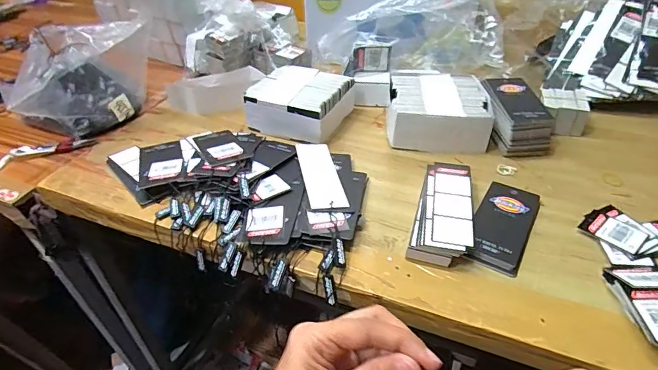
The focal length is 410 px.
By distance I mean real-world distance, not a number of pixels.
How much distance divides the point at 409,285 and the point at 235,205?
0.188 metres

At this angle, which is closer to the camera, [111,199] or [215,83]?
[111,199]

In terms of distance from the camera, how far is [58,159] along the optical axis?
0.530m

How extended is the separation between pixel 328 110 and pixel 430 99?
125 millimetres

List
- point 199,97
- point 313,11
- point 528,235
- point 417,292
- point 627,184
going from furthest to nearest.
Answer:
1. point 313,11
2. point 199,97
3. point 627,184
4. point 528,235
5. point 417,292

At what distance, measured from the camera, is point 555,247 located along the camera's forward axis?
0.375m

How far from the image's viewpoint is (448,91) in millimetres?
510

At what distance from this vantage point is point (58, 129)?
2.012 feet

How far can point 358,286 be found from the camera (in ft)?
1.146

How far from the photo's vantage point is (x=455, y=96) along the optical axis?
19.66 inches

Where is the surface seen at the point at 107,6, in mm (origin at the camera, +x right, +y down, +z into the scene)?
(-419, -337, 769)

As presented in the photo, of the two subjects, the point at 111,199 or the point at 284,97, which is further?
the point at 284,97

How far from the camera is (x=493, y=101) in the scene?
49.8 centimetres

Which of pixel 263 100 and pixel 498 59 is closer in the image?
pixel 263 100

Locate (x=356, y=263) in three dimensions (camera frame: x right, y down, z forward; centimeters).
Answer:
(2.5, 7.0, 36.5)

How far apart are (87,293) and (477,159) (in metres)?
0.578

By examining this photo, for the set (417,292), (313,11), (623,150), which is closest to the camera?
(417,292)

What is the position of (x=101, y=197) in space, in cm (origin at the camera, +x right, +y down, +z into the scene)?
(-25.0, 1.4, 44.8)

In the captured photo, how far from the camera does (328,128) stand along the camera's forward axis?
51.4 centimetres

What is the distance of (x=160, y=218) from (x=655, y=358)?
0.433 metres

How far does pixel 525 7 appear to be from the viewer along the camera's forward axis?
2.049 ft

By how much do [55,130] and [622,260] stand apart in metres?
0.732

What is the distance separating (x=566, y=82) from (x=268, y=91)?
0.407 meters
